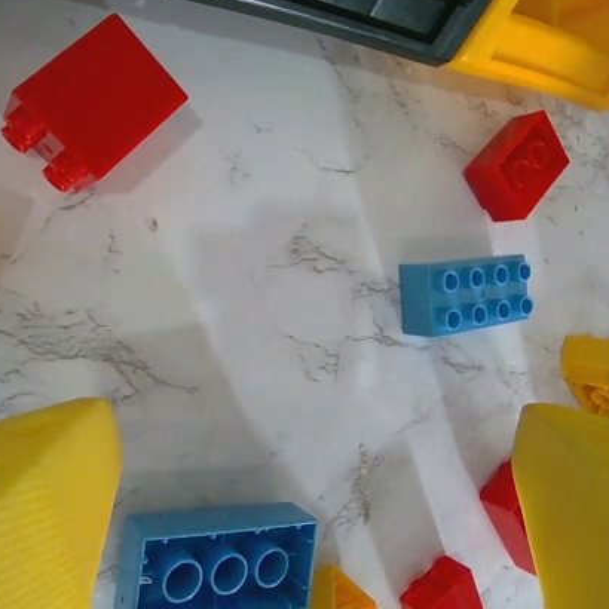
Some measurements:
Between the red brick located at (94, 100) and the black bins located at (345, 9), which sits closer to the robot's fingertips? the red brick
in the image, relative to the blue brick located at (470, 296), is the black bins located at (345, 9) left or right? left
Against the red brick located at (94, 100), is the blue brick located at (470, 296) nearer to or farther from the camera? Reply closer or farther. farther
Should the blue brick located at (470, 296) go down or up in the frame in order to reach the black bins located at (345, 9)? up
